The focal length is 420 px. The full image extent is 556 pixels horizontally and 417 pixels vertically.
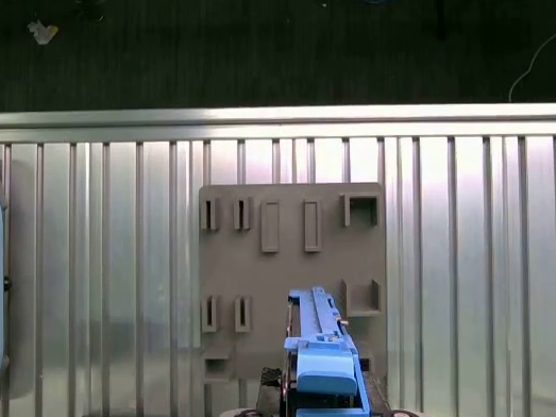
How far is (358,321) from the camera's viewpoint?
464mm

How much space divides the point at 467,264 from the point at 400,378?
14.9 centimetres

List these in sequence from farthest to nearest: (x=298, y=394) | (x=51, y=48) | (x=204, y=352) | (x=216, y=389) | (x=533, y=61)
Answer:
1. (x=51, y=48)
2. (x=533, y=61)
3. (x=216, y=389)
4. (x=204, y=352)
5. (x=298, y=394)

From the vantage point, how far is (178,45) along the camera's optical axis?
1.330 meters

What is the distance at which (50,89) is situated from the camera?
4.434 ft

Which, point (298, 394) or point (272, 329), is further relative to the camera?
point (272, 329)

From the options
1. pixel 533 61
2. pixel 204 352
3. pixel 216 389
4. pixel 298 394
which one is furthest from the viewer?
pixel 533 61

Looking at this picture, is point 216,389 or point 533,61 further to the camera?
point 533,61

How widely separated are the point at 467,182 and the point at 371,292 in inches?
6.51

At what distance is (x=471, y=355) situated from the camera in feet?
1.517

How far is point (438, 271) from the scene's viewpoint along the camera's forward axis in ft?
1.533

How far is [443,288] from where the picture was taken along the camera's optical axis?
46.6cm

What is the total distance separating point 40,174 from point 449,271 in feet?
1.589

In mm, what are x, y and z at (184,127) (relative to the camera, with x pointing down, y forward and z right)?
(-94, 489, -108)

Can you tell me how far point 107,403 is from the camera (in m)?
0.487

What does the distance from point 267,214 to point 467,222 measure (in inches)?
8.88

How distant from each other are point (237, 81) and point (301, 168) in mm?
919

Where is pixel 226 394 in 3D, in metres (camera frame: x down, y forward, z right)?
(0.211, 0.478, -0.058)

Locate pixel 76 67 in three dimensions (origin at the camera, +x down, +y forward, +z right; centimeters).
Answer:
(-44.7, 134.8, -64.0)

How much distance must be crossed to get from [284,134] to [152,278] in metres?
0.223

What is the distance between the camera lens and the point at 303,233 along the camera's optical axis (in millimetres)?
466

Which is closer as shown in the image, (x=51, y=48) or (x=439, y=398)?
(x=439, y=398)

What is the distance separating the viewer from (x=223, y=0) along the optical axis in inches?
52.10
